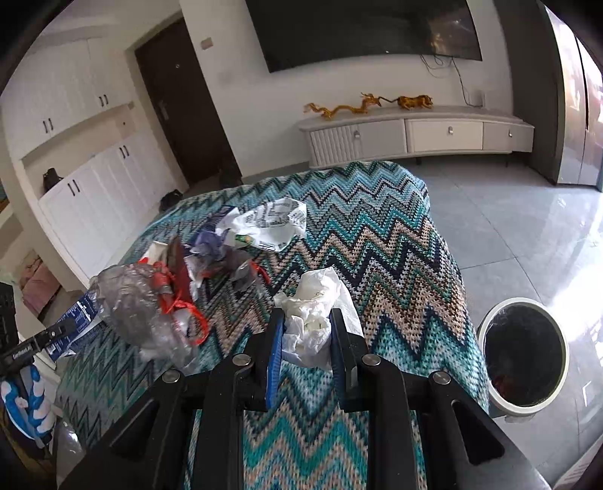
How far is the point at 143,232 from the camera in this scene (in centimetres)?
49.2

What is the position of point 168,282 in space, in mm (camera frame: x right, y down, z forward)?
(-150, 28, 222)

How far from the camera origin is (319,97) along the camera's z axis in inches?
51.37

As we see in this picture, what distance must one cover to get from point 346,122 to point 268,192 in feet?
3.397

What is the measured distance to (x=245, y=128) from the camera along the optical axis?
151.1cm

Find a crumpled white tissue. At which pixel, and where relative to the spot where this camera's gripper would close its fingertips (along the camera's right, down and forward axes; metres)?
(315, 320), offset (0.004, -0.004, -0.014)

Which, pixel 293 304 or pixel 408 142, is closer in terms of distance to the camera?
pixel 293 304

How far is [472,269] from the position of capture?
71.3 cm

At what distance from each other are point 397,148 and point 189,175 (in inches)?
92.31

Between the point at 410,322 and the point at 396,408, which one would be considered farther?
the point at 410,322

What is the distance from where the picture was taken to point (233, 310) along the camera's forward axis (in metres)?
0.247

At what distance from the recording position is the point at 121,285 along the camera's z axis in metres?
0.187

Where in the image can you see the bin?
[524, 354]

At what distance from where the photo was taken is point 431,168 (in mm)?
1333

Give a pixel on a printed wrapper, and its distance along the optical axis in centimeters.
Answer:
[275,222], 30.2 centimeters

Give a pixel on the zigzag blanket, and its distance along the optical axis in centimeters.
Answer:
(396, 245), 25.6 centimeters

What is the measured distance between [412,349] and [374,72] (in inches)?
66.25

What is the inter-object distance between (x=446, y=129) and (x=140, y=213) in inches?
107.50

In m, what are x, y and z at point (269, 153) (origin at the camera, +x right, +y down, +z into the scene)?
(-0.279, -0.792, 1.640)

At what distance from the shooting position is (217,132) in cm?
206.5

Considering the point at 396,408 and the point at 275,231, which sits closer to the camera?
the point at 396,408
